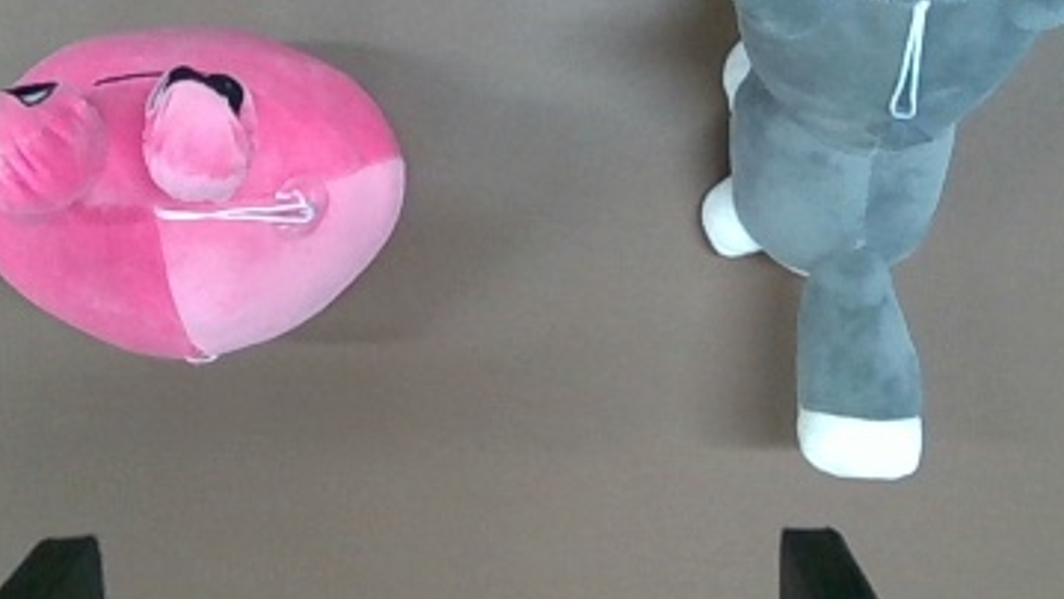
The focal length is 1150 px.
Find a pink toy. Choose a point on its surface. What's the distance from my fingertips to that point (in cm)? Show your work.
Where the fingertips would meet: at (444, 553), depth ≈ 16.4 cm
Pink toy: at (179, 188), depth ≈ 40.9 cm
Forward = object depth - fingertip depth = 40.9 - 16.4 = 24.5 cm
Right of the fingertips ≈ -11.1 cm
Down from the fingertips ≈ -4.1 cm
Total distance = sqrt(forward^2 + right^2 + down^2) = sqrt(24.5^2 + (-11.1)^2 + (-4.1)^2) = 27.2 cm
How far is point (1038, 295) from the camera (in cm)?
59.3
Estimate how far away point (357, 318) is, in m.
0.60
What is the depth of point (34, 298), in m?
0.49
